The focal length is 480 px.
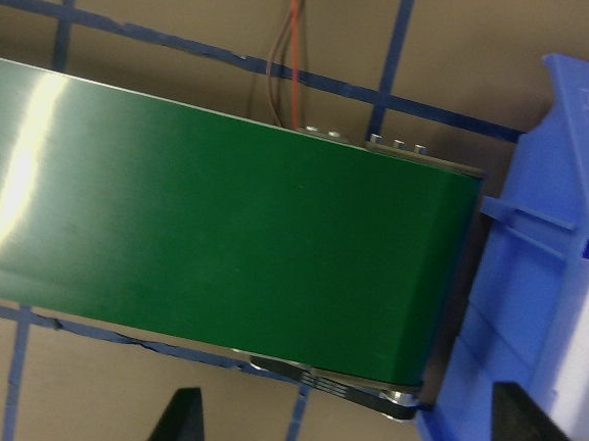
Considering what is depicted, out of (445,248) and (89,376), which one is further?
(89,376)

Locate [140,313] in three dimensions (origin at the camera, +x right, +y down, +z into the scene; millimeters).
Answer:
(-100, 61, 311)

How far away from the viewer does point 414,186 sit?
294 millimetres

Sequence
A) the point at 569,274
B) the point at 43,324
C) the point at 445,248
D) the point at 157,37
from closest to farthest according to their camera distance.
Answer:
1. the point at 569,274
2. the point at 445,248
3. the point at 157,37
4. the point at 43,324

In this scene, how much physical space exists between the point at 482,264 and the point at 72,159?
30.0cm

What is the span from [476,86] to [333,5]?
120mm

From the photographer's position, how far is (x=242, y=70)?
1.146 feet

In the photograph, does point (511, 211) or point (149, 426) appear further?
point (149, 426)

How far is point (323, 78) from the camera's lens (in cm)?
34.9

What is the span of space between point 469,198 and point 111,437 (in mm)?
355

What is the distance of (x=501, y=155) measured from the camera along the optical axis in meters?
0.361

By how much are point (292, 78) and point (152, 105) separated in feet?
0.360

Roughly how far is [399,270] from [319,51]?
168 mm

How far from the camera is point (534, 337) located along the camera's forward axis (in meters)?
0.274

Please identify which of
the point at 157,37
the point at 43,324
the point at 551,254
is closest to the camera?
the point at 551,254

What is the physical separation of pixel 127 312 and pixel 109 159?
0.324ft

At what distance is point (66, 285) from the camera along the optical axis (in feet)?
1.009

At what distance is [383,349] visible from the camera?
316mm

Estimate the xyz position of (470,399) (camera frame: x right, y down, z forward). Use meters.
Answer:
(0.127, 0.129, 0.336)

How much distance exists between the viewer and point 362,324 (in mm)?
313

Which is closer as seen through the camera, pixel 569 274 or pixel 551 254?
pixel 569 274

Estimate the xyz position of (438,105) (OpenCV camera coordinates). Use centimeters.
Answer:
(10.8, -8.6, 35.3)

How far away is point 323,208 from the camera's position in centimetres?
29.9
